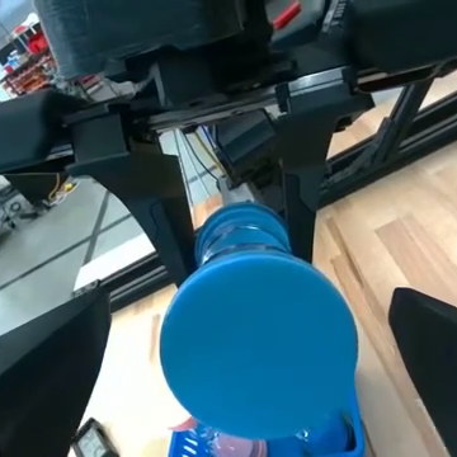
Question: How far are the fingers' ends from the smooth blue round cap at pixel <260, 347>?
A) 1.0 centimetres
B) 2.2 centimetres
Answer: B

